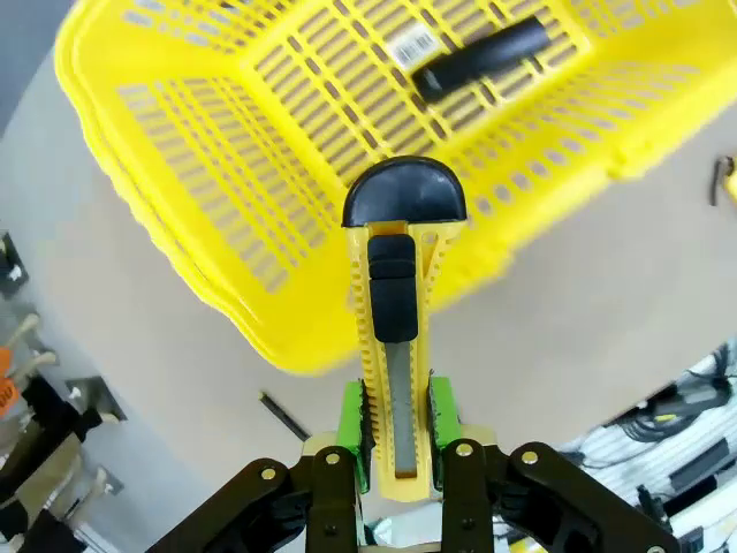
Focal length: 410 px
If I drew a straight line from the knife at (397, 369) to the point at (238, 285), how long would it be? Report lengths in cm. Roughly is fine.
12
Find the depth of the point at (408, 349). Report lengths in cm. Roughly is fine.
14
need distance the point at (104, 177) to the point at (230, 464)
Report lengths in cm. Roughly is fine.
43
